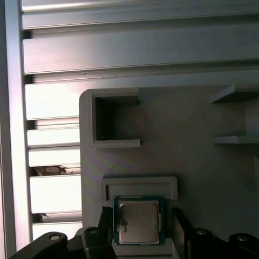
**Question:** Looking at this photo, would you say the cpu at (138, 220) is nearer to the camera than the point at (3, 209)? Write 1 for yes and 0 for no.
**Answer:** 1

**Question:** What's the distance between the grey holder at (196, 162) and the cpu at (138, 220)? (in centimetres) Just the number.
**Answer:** 6.4

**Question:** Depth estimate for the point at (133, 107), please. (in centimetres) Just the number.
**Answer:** 17.3

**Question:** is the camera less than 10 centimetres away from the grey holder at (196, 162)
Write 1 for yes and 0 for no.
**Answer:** 0

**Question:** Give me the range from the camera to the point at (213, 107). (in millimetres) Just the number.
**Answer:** 173

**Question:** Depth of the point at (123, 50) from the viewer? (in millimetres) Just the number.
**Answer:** 182

